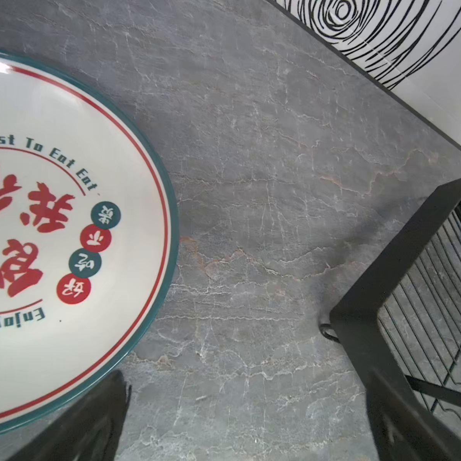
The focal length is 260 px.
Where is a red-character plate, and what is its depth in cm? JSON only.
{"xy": [2, 240], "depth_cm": 15.6}
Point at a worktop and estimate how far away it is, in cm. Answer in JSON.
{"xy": [260, 160], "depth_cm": 25.7}
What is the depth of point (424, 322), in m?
0.321
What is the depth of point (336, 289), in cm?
26.9
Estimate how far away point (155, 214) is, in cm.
18.7
